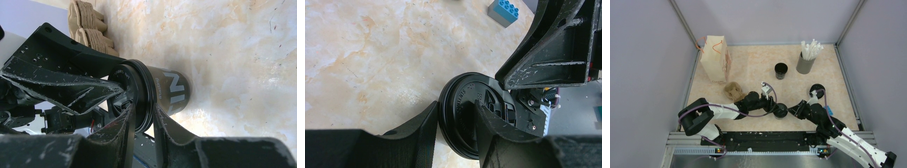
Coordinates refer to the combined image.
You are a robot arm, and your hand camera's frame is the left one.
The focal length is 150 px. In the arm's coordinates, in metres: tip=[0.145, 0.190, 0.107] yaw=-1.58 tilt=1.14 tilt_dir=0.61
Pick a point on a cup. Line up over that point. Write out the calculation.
Cup: at (173, 89)
Going straight down, the gripper lands at: (151, 105)
Offset right in the image ≈ -0.009 m, after correcting for the viewing angle (in raw pixels, the point is right of the landing spot)
Offset up in the image ≈ 0.014 m
Image right, in the arm's axes = (cos(yaw), sin(yaw)) = (cos(-1.58), sin(-1.58)) = (-0.009, -1.000)
Image up, in the arm's axes = (-sin(yaw), cos(yaw)) = (1.000, -0.009)
Move = offset right × image right + offset up × image up = -0.009 × (-0.009, -1.000) + 0.014 × (1.000, -0.009) = (0.014, 0.009) m
Target = tip + move = (0.145, 0.190) + (0.014, 0.009) = (0.159, 0.199) m
Distance to move = √(0.014² + 0.009²) = 0.017 m
Lined up before moving (within 0.02 m)? 0.017 < 0.02, so yes
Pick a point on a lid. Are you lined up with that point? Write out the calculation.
Lid: at (141, 84)
Going straight down, the gripper lands at: (151, 105)
Offset right in the image ≈ -0.013 m
Offset up in the image ≈ 0.021 m
Image right, in the arm's axes = (cos(yaw), sin(yaw)) = (cos(-1.58), sin(-1.58)) = (-0.009, -1.000)
Image up, in the arm's axes = (-sin(yaw), cos(yaw)) = (1.000, -0.009)
Move = offset right × image right + offset up × image up = -0.013 × (-0.009, -1.000) + 0.021 × (1.000, -0.009) = (0.021, 0.013) m
Target = tip + move = (0.145, 0.190) + (0.021, 0.013) = (0.166, 0.203) m
Distance to move = √(0.021² + 0.013²) = 0.025 m
Lined up (within 0.02 m)? 0.025 ≥ 0.02, so no
